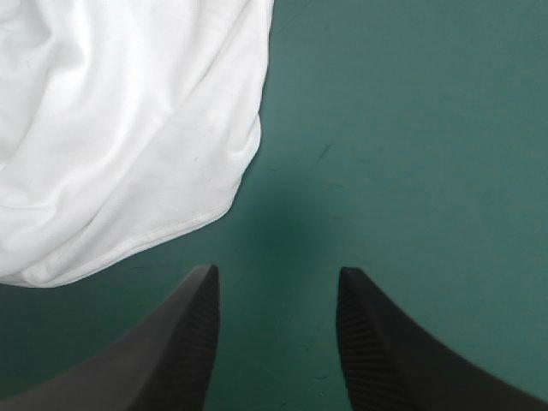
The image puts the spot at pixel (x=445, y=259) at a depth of 11.1 inches.
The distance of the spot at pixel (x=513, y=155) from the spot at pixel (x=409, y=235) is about 3.4 inches.
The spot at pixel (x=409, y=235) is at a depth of 11.2 inches.
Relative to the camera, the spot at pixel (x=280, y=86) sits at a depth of 11.2 inches.
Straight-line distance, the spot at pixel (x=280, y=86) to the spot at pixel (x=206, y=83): 1.9 inches.
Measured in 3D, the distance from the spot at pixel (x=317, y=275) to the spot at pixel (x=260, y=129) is 4.1 inches.
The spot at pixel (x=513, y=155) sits 11.2 inches from the camera.
